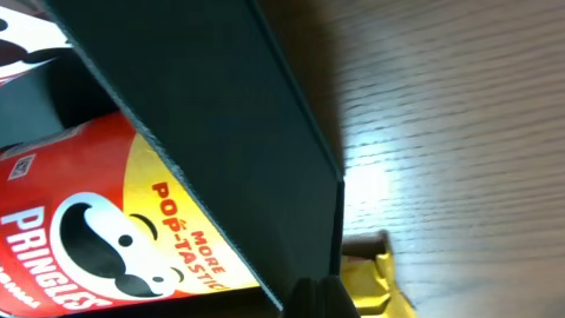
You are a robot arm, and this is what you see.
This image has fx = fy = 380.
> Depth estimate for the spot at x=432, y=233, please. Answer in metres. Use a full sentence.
Seen from the camera, the spot at x=432, y=233 lies at a depth of 0.178 metres.
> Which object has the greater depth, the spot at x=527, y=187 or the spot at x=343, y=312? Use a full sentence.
Depth comparison of the spot at x=527, y=187 and the spot at x=343, y=312: the farther is the spot at x=527, y=187.
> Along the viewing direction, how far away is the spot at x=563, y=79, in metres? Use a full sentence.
The spot at x=563, y=79 has a depth from the camera of 0.126 metres.
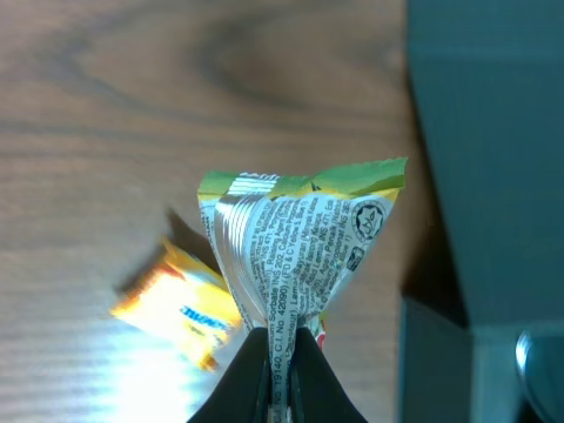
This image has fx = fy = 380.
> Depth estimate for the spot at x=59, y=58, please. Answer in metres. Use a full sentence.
Seen from the camera, the spot at x=59, y=58 lies at a depth of 0.228 metres.
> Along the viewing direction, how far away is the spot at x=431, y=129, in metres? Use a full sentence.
The spot at x=431, y=129 has a depth from the camera of 0.238 metres.
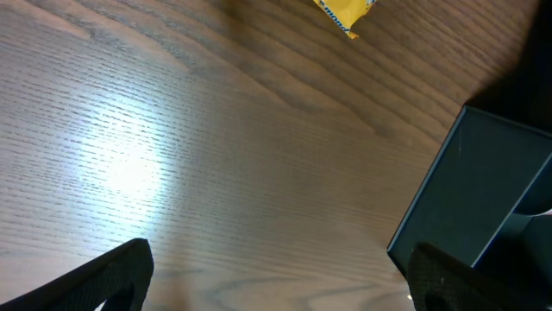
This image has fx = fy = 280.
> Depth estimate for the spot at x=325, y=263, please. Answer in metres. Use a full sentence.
Seen from the camera, the spot at x=325, y=263 lies at a depth of 0.312 metres.
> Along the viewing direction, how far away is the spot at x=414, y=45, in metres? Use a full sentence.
The spot at x=414, y=45 has a depth from the camera of 0.218 metres.
